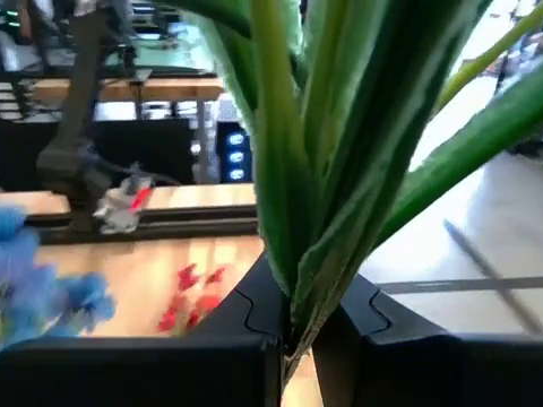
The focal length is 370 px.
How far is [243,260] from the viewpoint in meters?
0.609

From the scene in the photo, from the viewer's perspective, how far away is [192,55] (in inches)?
72.62

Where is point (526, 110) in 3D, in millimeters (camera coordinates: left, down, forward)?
(-39, -14, 56)

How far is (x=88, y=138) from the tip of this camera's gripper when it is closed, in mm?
583

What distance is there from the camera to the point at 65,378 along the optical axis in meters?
0.035

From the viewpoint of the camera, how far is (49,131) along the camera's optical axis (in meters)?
1.516

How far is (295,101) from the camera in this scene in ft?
0.218

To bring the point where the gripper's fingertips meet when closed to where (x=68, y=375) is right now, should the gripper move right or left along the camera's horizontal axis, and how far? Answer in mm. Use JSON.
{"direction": "left", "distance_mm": 28}

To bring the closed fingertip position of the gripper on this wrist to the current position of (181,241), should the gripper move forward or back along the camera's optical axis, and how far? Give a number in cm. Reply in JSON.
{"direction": "forward", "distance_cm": 53.6}

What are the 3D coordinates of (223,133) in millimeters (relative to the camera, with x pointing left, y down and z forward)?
(286, -412, 2178)

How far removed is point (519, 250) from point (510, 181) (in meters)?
0.895

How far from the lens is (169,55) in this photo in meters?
1.825

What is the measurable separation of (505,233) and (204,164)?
1.773 m

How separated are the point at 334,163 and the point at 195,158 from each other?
168.8cm

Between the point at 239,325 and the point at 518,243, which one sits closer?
the point at 239,325

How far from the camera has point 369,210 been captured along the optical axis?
0.210ft

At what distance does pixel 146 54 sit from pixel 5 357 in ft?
6.709

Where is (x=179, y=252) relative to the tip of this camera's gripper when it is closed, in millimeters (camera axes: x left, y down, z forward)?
(165, 65, 512)

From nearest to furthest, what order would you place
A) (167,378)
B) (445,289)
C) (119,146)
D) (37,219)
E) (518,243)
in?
(167,378), (37,219), (119,146), (445,289), (518,243)

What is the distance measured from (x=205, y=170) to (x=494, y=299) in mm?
1480

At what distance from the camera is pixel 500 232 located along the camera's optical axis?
2.172m

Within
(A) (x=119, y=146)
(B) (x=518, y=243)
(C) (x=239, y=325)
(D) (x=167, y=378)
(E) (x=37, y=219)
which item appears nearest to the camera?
(D) (x=167, y=378)

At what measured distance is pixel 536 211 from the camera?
93.37 inches

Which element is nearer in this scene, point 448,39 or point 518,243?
point 448,39

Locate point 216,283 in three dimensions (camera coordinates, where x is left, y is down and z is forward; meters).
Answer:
(0.074, 0.107, 0.498)

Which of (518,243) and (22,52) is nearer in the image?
(22,52)

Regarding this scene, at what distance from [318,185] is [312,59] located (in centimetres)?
2.3
